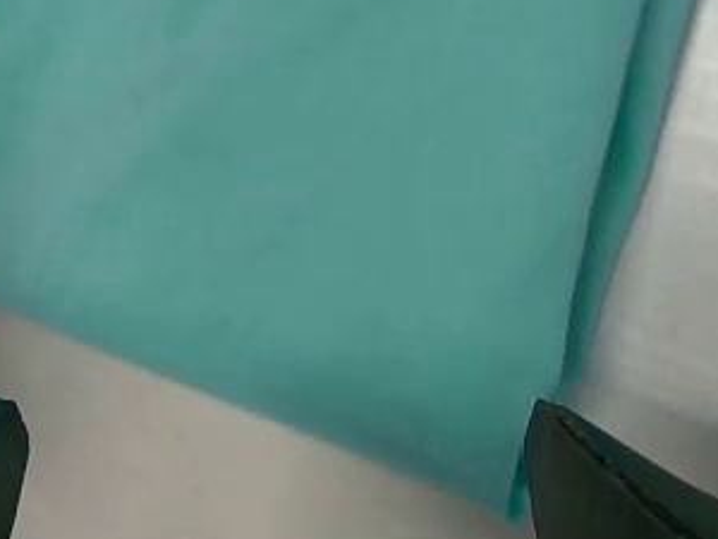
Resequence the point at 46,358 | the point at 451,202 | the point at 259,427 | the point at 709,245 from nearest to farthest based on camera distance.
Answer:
the point at 709,245, the point at 451,202, the point at 259,427, the point at 46,358

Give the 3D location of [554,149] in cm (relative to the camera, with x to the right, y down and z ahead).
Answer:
(4.3, -2.6, 21.0)

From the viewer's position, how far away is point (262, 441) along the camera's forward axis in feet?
0.866

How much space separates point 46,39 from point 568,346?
18.7 cm

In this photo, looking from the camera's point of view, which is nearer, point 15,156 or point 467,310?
point 467,310

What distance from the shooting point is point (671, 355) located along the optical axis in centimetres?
20.4

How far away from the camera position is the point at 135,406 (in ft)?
0.950

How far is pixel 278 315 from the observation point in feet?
0.789

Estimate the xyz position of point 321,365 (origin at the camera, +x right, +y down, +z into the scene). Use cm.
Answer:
(-1.0, 2.4, 23.4)

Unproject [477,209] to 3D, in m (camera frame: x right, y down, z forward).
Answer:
(0.027, -0.013, 0.217)

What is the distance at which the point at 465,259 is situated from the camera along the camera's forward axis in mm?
217

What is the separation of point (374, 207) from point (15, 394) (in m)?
0.164

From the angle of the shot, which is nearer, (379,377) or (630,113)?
(630,113)

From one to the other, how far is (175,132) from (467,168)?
0.089 m

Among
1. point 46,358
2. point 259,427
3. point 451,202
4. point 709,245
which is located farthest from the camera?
point 46,358

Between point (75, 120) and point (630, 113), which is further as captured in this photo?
point (75, 120)

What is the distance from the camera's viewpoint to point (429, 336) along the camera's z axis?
0.221 m

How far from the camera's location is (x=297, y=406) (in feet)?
0.786

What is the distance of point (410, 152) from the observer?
0.227 m

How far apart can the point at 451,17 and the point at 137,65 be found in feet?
0.321

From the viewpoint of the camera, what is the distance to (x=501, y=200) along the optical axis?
21.5cm

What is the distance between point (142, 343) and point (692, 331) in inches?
5.82

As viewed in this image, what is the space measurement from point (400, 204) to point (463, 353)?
0.039 meters
